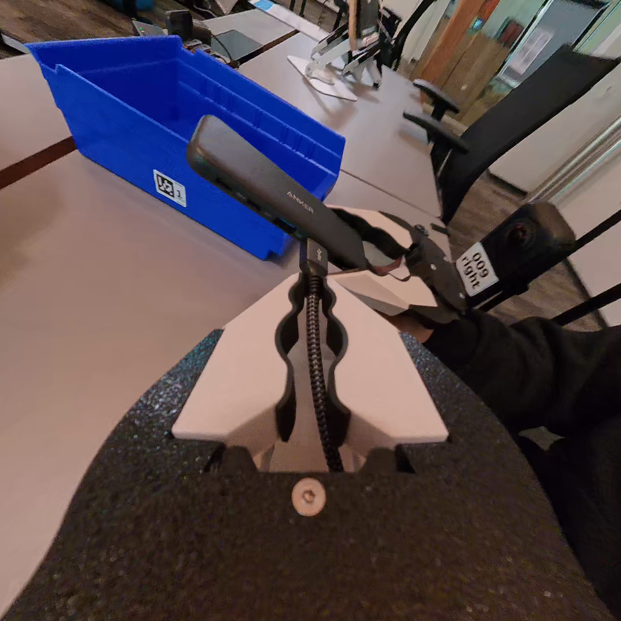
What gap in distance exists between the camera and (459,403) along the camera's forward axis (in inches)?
2.84

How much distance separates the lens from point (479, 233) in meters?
2.46

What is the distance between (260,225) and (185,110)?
0.31 m

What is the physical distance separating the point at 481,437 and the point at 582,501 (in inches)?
13.64

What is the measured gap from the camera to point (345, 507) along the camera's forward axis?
0.05 metres

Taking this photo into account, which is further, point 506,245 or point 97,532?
point 506,245

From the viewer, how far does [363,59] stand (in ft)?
3.14

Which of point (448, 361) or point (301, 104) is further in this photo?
point (301, 104)

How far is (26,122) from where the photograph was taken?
0.34 meters

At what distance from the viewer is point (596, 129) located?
2.88 meters

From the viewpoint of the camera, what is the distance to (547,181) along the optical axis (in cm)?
320.4

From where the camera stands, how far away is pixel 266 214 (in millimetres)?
141

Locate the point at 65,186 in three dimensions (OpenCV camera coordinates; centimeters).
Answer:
(-27.5, -14.0, 30.8)

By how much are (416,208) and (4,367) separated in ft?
2.18

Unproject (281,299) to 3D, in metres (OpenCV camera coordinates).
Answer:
(-0.012, -0.005, 0.113)

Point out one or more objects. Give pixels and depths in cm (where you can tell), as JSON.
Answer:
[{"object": "braided USB cable", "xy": [317, 352]}, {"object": "table", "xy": [89, 299], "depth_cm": 25.3}, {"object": "dark grey USB hub", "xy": [252, 181], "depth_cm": 13.1}, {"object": "blue plastic bin", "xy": [142, 96], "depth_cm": 38.1}]

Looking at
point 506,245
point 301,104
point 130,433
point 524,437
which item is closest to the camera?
point 130,433

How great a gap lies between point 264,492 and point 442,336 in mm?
302
